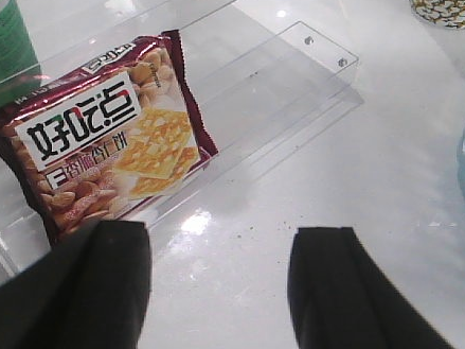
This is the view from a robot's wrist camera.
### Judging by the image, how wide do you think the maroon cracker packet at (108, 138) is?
13.7 cm wide.

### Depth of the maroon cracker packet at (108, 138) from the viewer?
Depth: 35.5 cm.

